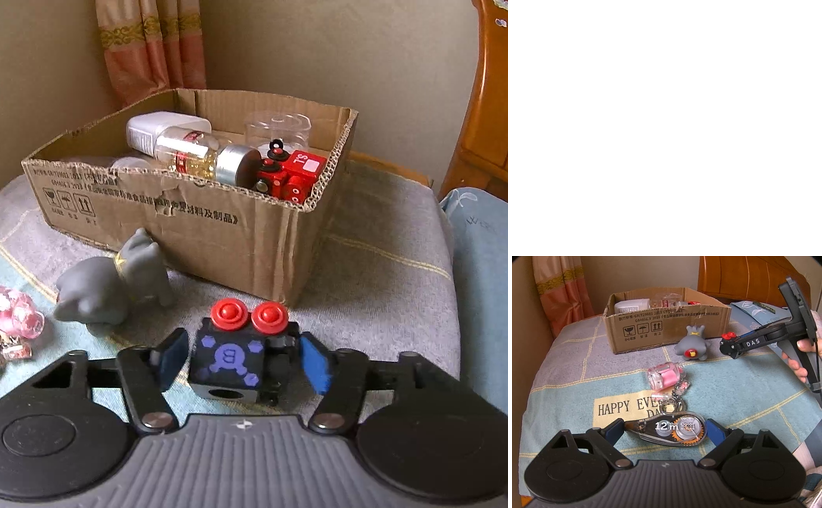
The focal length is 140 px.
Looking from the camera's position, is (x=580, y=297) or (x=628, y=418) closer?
(x=628, y=418)

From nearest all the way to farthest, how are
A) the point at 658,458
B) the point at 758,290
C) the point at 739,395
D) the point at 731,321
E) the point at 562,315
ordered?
the point at 658,458, the point at 739,395, the point at 731,321, the point at 562,315, the point at 758,290

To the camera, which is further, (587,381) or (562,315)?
(562,315)

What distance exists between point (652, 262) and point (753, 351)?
0.852 metres

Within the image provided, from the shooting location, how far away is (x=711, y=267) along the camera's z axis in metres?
0.615

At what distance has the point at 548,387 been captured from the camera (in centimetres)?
20.0

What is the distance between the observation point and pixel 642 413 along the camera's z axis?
0.179 meters

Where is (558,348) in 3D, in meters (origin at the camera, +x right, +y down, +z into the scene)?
(-0.270, -0.097, 0.282)

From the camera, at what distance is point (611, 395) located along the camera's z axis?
0.653 ft

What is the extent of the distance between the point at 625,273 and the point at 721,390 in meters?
0.923

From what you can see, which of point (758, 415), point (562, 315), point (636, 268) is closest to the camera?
point (758, 415)

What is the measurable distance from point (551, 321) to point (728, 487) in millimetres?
828

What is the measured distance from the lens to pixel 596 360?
0.249 m

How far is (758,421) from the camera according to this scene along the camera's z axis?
0.167 meters

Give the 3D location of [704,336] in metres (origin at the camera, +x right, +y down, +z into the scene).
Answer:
(0.071, -0.092, 0.248)

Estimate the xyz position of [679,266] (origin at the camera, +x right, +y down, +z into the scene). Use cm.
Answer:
(9.4, -80.2, 71.9)

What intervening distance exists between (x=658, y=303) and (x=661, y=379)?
0.310 meters

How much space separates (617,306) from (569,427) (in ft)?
0.953

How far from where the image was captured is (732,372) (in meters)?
0.232

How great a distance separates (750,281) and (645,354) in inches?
41.61

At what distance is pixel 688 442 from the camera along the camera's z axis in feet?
0.438

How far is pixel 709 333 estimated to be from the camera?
284 millimetres

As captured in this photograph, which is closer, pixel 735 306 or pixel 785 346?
pixel 785 346
